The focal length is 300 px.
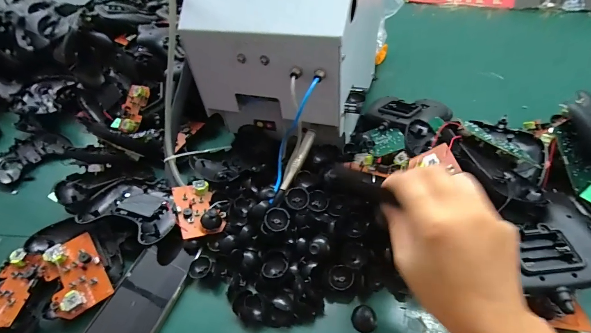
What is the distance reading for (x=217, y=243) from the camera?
385 millimetres

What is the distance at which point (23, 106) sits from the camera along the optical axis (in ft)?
2.063

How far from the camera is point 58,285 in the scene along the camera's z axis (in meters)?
0.359

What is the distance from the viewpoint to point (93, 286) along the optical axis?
36.1 cm

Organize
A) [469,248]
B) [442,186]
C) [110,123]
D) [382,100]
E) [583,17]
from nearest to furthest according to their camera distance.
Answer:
[469,248] < [442,186] < [382,100] < [110,123] < [583,17]

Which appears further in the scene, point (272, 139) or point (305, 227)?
point (272, 139)

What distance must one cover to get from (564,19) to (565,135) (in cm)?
60.3

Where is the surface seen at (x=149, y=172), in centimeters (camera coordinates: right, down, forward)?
(-22.6, 1.0, 47.2)

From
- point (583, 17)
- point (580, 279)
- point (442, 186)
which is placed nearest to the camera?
point (442, 186)

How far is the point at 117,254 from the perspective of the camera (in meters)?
0.391

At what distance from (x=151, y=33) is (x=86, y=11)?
0.208 metres

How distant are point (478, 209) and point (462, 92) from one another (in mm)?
498

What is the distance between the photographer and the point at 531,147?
0.387 metres

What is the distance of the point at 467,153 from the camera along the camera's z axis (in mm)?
338

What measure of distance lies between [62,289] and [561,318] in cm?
53.4

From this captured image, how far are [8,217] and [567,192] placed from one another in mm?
843

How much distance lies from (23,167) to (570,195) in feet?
2.835

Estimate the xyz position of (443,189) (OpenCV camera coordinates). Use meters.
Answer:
(0.104, 0.016, 0.214)

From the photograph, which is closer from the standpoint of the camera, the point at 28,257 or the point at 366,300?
the point at 366,300

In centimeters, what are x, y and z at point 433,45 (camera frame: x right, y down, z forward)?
(33.9, -29.6, 74.6)

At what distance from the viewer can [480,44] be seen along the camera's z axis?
713 mm

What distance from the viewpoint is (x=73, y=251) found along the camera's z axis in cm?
38.0

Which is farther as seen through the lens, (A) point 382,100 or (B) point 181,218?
(A) point 382,100
